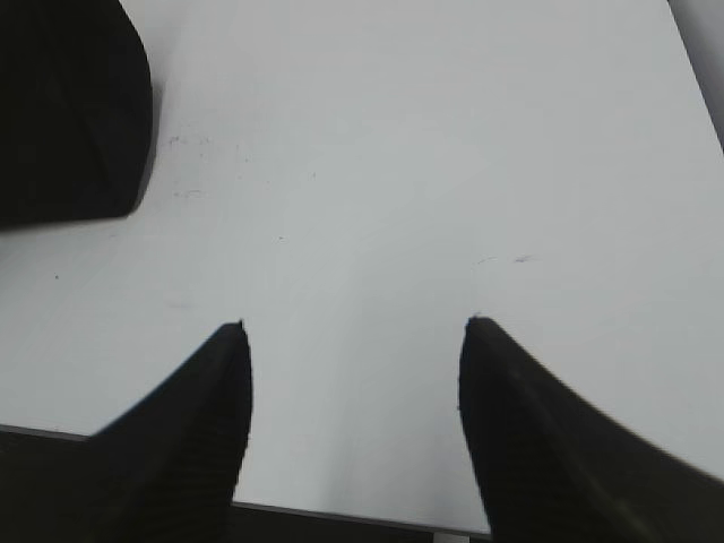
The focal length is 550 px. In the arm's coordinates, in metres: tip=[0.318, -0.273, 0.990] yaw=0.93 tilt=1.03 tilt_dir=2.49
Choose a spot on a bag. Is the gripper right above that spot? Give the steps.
Bag: at (67, 102)
Where the gripper would land: (345, 533)
Offset right in the image: about -0.171 m
Offset up in the image: about 0.226 m
Image right, in the arm's axes = (cos(yaw), sin(yaw)) = (cos(0.93), sin(0.93)) = (0.598, 0.802)
Image up, in the arm's axes = (-sin(yaw), cos(yaw)) = (-0.802, 0.598)
Move = offset right * image right + offset up * image up = -0.171 * (0.598, 0.802) + 0.226 * (-0.802, 0.598) = (-0.284, -0.002) m
New position = tip + move = (0.318, -0.273) + (-0.284, -0.002) = (0.034, -0.275) m
Distance to move = sqrt((-0.284)^2 + (-0.002)^2) = 0.284 m
Lined up (within 0.02 m)? 0.284 >= 0.02, so no
